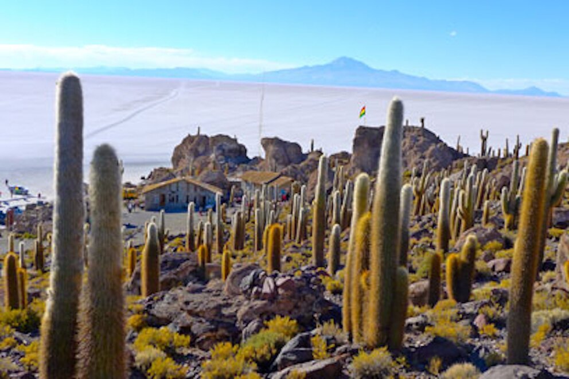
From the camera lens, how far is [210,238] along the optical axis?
22.8 metres

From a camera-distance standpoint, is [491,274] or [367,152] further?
[367,152]

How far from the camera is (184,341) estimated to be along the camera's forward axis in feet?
33.9

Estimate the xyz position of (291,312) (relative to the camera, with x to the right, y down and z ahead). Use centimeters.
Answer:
(15, 250, 1098)

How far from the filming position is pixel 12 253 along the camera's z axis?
15.5 meters

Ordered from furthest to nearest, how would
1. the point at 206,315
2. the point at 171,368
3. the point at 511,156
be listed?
the point at 511,156 > the point at 206,315 > the point at 171,368

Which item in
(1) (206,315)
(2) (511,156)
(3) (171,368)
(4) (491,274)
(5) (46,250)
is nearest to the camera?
(3) (171,368)

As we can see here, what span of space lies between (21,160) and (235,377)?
79.1 m

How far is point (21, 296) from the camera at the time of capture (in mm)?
14773

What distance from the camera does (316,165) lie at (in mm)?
54375

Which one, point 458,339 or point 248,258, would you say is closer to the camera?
point 458,339

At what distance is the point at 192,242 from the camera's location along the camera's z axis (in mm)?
26531

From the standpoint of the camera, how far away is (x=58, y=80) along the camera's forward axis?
6.90m

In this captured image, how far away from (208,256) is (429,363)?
1238 centimetres

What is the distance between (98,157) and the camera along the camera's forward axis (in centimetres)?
631

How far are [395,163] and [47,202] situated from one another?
46944mm

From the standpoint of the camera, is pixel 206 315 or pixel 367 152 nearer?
pixel 206 315

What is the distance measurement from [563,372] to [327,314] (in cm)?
464

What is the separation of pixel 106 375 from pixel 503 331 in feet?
24.6

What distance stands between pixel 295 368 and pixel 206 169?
166 ft

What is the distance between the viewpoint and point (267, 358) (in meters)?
9.50

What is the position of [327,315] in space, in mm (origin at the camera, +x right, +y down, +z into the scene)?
(918, 2674, 11461)

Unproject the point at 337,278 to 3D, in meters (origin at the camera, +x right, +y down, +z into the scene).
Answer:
(1.60, 2.70, 16.30)
